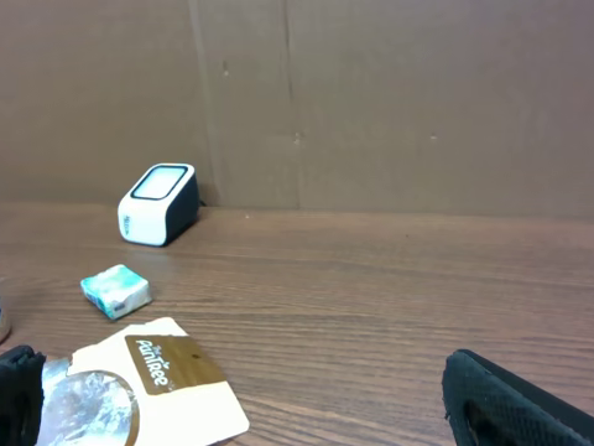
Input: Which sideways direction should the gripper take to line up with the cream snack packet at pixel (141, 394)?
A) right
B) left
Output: B)
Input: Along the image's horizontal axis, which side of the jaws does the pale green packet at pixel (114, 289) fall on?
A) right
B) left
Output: B)
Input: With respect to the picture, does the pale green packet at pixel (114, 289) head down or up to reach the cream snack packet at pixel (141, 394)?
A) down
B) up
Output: A)
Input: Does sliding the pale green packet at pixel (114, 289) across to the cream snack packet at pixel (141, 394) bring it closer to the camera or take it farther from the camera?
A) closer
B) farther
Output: A)
